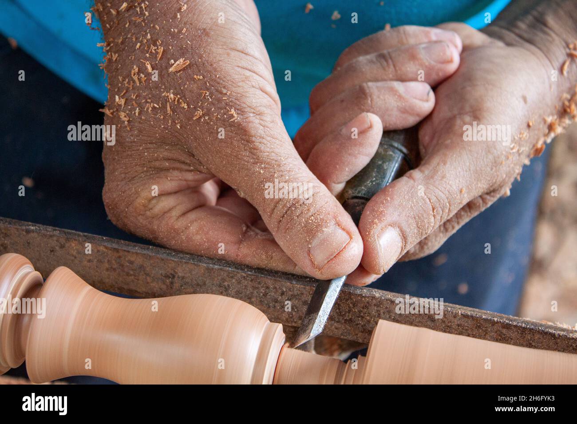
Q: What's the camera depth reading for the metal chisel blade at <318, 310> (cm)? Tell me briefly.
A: The depth is 25.8 cm.
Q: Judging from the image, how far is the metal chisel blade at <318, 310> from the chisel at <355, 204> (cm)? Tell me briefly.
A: 5.2 cm
